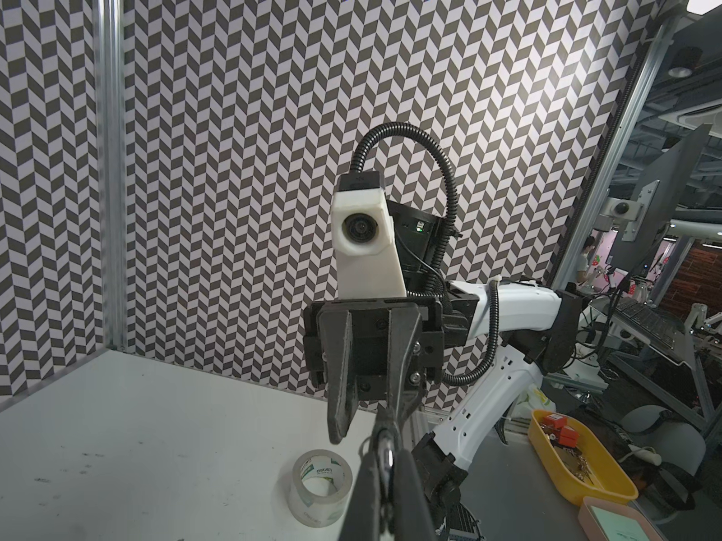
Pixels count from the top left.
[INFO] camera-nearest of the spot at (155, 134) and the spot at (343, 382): the spot at (343, 382)
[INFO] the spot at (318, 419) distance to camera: 670 mm
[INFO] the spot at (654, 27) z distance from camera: 594 mm
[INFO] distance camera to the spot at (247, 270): 753 mm
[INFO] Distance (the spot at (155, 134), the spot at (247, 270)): 321 mm
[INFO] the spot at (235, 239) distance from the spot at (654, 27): 947 mm
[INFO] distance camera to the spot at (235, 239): 737 mm
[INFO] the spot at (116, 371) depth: 673 mm
